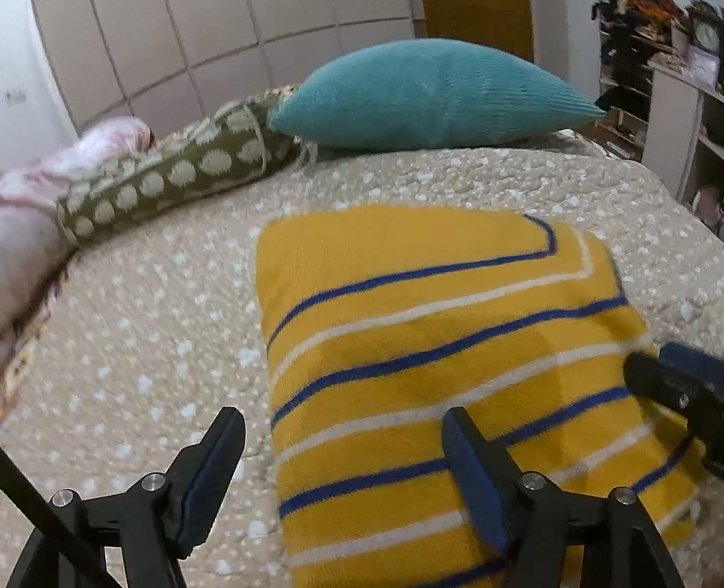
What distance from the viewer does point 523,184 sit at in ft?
1.053

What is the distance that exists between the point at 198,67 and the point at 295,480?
210.4cm

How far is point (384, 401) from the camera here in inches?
4.80

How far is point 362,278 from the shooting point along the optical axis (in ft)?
0.523

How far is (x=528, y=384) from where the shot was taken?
11.5 cm

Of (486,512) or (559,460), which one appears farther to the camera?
(559,460)

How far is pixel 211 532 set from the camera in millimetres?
140

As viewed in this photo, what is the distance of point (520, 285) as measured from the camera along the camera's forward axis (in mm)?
147

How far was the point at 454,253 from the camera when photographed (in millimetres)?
168

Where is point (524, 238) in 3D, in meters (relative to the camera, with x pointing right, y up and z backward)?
(0.091, 0.032, -0.175)

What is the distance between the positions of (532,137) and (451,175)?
178 millimetres

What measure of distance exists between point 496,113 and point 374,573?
442 millimetres

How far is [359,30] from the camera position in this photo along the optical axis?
1501 millimetres

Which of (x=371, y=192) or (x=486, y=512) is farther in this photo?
(x=371, y=192)

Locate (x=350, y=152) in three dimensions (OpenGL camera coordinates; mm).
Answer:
(-13, 188, -425)

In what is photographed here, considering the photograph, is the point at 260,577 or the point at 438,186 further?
the point at 438,186

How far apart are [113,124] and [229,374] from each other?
3.615ft

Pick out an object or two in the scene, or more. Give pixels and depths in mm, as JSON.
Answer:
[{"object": "beige quilted bedspread", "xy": [142, 339], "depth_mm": 264}, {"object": "olive patterned cushion", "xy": [168, 180], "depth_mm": 396}, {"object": "yellow striped garment", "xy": [435, 395], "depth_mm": 121}, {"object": "teal pillow", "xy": [430, 97], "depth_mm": 352}]
